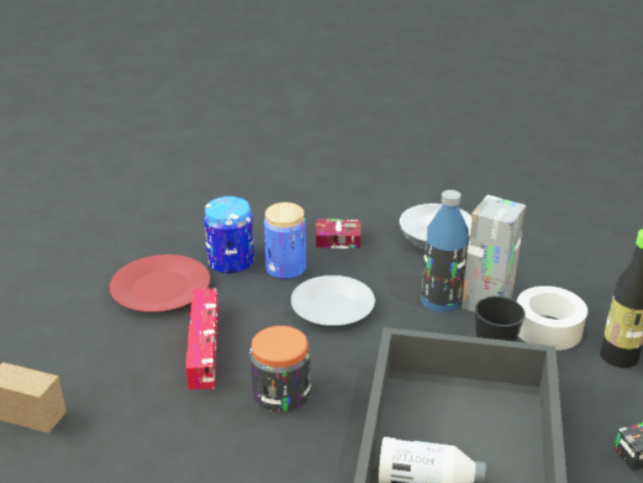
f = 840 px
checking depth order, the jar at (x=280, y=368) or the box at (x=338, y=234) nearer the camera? the jar
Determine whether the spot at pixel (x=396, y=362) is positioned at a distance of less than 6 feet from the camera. yes
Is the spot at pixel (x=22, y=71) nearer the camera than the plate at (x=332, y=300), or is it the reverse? the plate at (x=332, y=300)
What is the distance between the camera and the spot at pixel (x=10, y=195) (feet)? approx. 5.9 feet
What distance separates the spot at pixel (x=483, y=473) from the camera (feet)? approx. 3.6 feet
